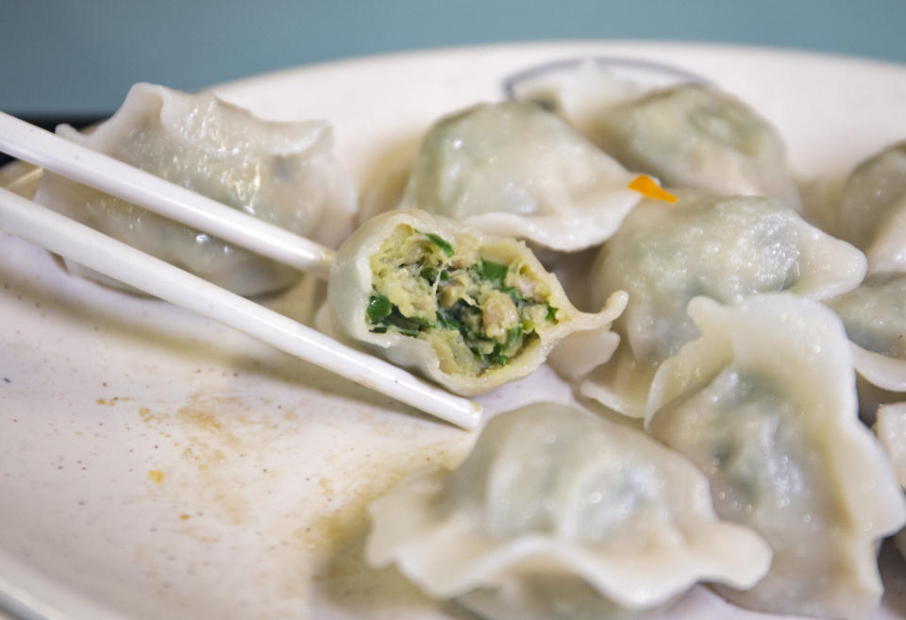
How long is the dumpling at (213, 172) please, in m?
It's about 0.055 m long.
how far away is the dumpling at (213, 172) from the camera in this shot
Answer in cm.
The camera is 23.7 cm from the dumpling at (213, 172).
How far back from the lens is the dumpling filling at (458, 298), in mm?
The camera is 218 mm from the dumpling filling at (458, 298).
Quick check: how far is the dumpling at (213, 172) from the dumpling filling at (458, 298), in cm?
About 5.3 cm, straight-line.
